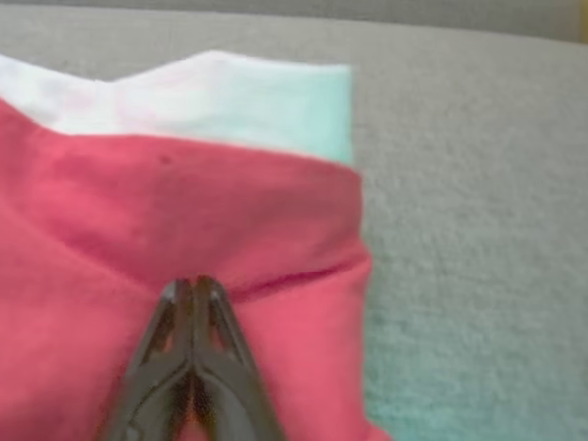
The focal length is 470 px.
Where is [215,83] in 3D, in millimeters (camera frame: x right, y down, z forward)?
(-26, -46, 157)

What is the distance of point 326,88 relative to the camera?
15.9 cm

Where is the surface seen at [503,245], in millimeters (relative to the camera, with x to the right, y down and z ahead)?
(53, 7, 136)

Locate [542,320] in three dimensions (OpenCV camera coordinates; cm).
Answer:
(5.7, 2.4, 12.1)

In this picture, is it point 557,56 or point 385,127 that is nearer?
point 385,127

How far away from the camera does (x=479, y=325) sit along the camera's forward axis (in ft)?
0.383

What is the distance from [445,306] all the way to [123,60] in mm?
144

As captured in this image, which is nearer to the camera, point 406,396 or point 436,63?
point 406,396

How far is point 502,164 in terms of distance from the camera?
0.161 metres

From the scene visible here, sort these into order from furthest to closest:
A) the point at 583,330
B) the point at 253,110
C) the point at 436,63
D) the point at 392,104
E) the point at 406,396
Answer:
the point at 436,63 > the point at 392,104 > the point at 253,110 > the point at 583,330 > the point at 406,396

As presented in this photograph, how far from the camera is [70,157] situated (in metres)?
0.121

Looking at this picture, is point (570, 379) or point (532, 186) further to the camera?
point (532, 186)

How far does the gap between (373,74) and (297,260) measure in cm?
10.2

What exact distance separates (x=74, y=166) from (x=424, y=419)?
10.4 centimetres

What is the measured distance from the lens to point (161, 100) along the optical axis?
0.500 ft

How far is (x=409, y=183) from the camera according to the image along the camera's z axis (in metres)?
0.146

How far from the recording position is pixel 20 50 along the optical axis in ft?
0.566

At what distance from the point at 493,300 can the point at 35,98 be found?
5.86 inches

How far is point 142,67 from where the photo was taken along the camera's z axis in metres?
0.177

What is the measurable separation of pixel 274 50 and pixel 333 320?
5.18 inches

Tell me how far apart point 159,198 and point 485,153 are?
10.7cm

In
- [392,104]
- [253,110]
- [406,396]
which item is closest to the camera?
[406,396]

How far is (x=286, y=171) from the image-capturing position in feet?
0.381
